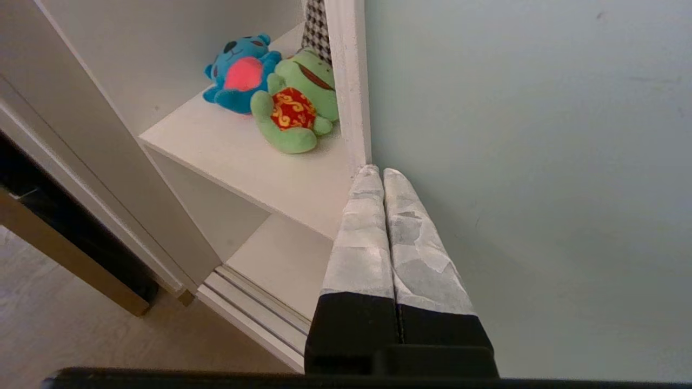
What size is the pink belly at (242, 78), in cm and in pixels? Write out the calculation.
True size ≈ 5.5 cm
Opposite edges: (242, 90), (244, 58)
Size in pixels = √((244 − 242)² + (90 − 58)²) = 32 px
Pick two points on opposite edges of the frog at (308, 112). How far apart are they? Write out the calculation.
True size ≈ 12.4 cm
Opposite edges: (270, 74), (329, 133)
Size in pixels = √((329 − 270)² + (133 − 74)²) = 83 px
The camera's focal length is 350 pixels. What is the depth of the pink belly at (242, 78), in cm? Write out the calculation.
Depth = focal length × true size / size in pixels = 350 × 5.5 / 32 = 60.2 cm
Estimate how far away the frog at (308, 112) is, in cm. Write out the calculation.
Depth = focal length × true size / size in pixels = 350 × 12.4 / 83 = 52.3 cm
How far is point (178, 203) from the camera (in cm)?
74.3
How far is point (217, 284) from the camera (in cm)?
92.1
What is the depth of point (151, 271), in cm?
92.5
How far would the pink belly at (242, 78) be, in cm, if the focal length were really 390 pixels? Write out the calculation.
Depth = focal length × true size / size in pixels = 390 × 5.5 / 32 = 67.0 cm
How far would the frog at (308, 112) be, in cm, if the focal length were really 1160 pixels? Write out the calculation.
Depth = focal length × true size / size in pixels = 1160 × 12.4 / 83 = 173.3 cm
